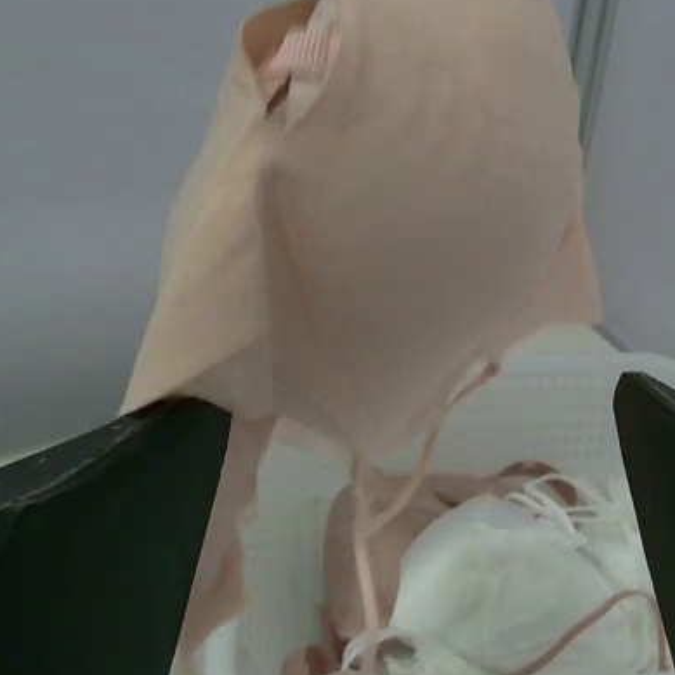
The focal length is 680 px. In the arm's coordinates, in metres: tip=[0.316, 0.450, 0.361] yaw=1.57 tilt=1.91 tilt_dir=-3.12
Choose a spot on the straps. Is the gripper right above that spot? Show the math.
Straps: at (301, 54)
Spot straight below the gripper: (422, 391)
Gap right in the picture ≈ -0.026 m
Gap up in the picture ≈ 0.003 m
Picture right, in the arm's axes = (cos(yaw), sin(yaw)) = (cos(1.57), sin(1.57)) = (0.001, 1.000)
Picture up, in the arm's axes = (-sin(yaw), cos(yaw)) = (-1.000, 0.001)
Move = gap right × picture right + gap up × picture up = -0.026 × (0.001, 1.000) + 0.003 × (-1.000, 0.001) = (-0.003, -0.026) m
Goal = tip + move = (0.316, 0.450) + (-0.003, -0.026) = (0.313, 0.424) m
Length of the move = √((-0.003)² + (-0.026)²) = 0.026 m
Lined up (within 0.02 m)? 0.026 ≥ 0.02, so no
